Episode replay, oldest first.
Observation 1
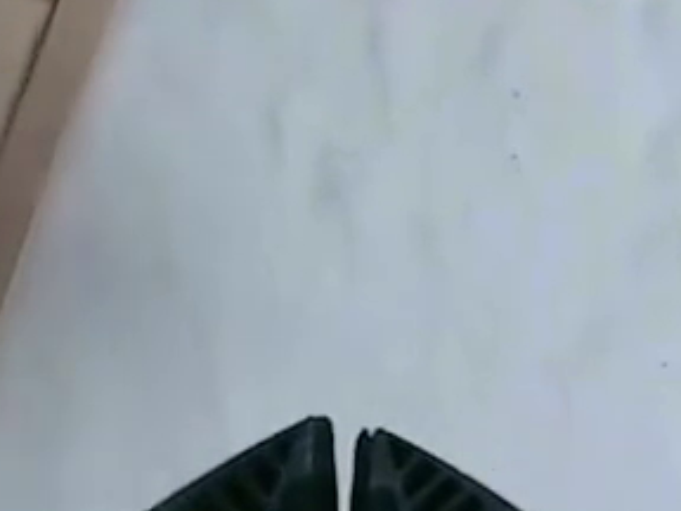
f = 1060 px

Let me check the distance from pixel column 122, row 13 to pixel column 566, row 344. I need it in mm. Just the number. 106
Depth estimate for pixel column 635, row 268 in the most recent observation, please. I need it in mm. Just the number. 201
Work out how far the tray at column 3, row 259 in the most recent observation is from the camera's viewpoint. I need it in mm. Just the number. 203
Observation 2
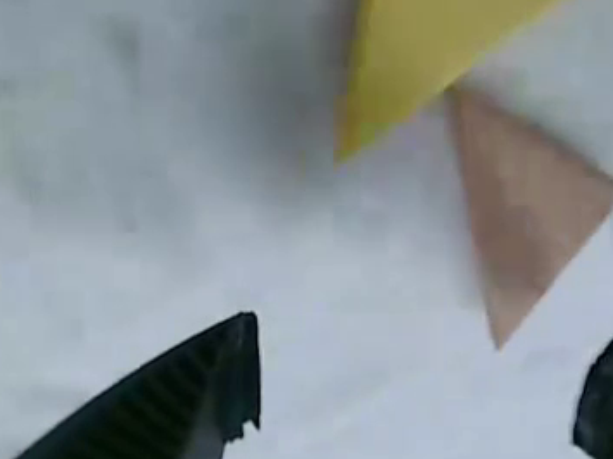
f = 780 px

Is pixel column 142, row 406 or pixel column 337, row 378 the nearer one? pixel column 142, row 406
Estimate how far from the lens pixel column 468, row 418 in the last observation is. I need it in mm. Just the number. 170
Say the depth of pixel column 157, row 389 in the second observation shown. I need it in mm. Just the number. 106
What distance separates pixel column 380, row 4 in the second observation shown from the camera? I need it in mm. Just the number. 126
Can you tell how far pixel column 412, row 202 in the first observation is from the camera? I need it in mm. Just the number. 204
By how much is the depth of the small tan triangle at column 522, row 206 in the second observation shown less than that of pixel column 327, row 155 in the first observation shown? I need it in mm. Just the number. 60
